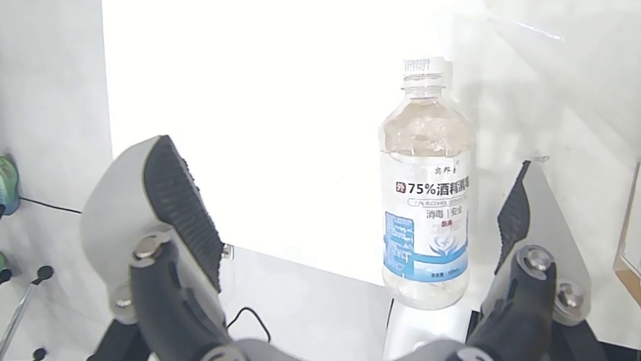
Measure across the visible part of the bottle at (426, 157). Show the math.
Real size ≈ 17.4 cm
Edge pixels: (426, 58), (426, 309)
Size in the image = 309 - 58 = 251 px
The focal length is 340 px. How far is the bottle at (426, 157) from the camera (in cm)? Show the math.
Depth = focal length · real size / size in the image = 340 · 17.4 / 251 = 23.6 cm
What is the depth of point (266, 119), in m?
0.312
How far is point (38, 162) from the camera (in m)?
1.321
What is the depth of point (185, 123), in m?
0.339
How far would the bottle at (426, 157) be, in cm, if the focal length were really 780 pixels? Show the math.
Depth = focal length · real size / size in the image = 780 · 17.4 / 251 = 54.1 cm
